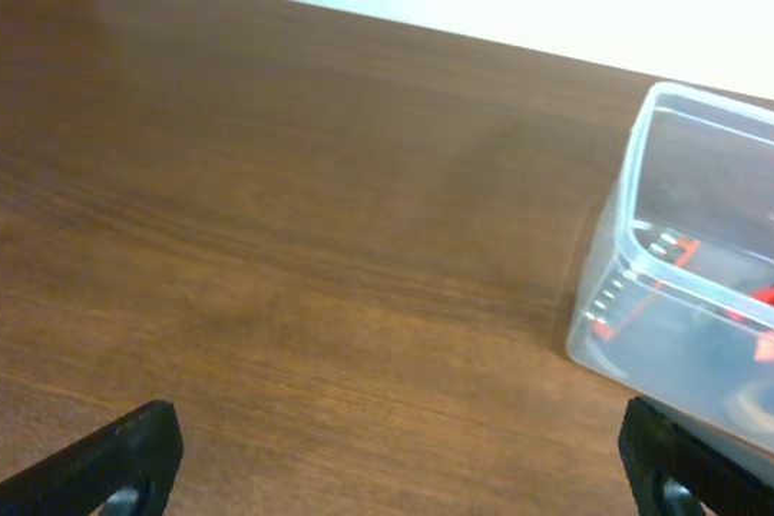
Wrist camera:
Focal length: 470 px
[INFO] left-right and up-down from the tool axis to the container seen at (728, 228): right: 0.244 meters; down: 0.060 meters
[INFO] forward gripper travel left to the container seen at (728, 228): 0.251 meters
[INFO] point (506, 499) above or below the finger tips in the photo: below
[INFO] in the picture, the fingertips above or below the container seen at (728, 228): below
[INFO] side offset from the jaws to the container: right: 0.244 meters
